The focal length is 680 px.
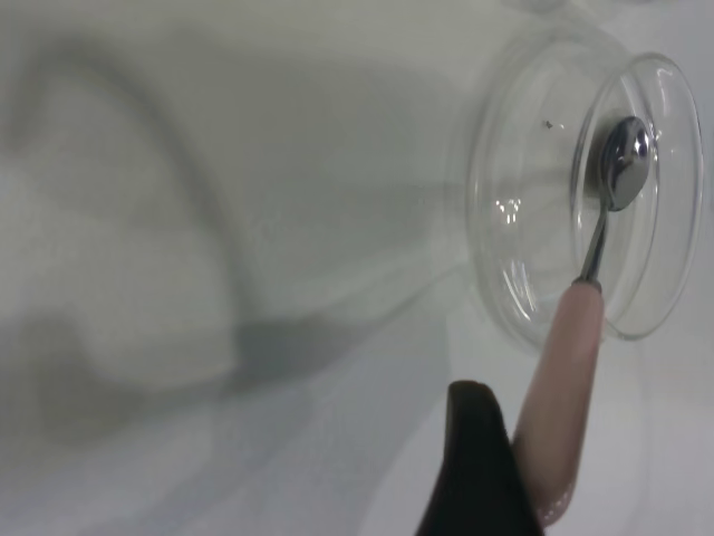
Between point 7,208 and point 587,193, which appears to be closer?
point 7,208

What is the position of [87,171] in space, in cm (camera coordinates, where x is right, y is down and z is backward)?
(-4.5, -1.7, -11.3)

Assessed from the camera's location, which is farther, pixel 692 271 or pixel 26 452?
pixel 692 271

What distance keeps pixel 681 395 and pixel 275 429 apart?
0.705 feet

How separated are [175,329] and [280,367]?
0.087ft

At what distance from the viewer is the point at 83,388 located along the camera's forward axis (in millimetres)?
116

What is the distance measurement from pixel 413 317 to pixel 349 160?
4.5 cm

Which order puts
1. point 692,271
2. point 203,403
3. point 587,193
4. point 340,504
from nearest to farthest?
point 203,403 → point 340,504 → point 587,193 → point 692,271

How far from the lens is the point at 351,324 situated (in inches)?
6.22

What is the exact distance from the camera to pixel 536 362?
213mm

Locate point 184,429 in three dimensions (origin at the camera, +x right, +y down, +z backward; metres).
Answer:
(-0.034, 0.029, -0.130)

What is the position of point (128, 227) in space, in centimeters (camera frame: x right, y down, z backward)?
(-4.1, -0.8, -11.9)

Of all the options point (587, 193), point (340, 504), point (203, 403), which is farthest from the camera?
point (587, 193)

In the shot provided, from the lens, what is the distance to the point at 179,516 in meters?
0.132

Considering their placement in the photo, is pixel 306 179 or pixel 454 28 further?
pixel 454 28

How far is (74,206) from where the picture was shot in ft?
0.368

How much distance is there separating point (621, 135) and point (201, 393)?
0.162 meters

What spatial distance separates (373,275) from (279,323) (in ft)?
0.093

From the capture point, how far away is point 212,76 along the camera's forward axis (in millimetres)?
127

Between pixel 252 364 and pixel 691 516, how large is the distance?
0.266 m

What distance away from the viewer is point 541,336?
215 millimetres

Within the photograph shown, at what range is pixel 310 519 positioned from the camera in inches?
6.12

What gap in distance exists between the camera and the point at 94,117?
11.3 cm
